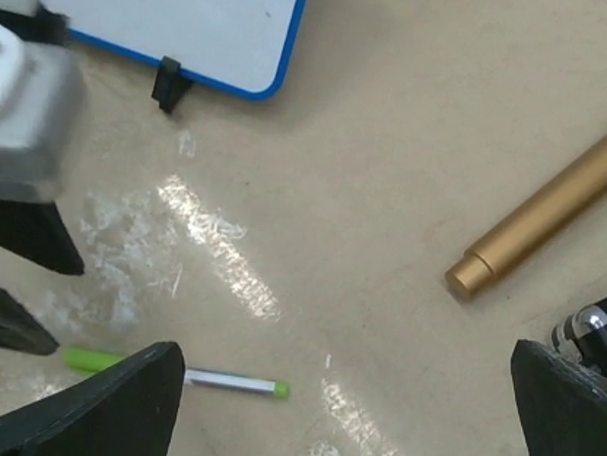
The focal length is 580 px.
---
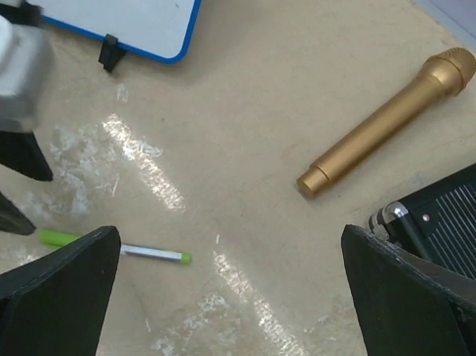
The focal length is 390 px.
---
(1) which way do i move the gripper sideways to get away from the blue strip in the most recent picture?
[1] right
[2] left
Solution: 1
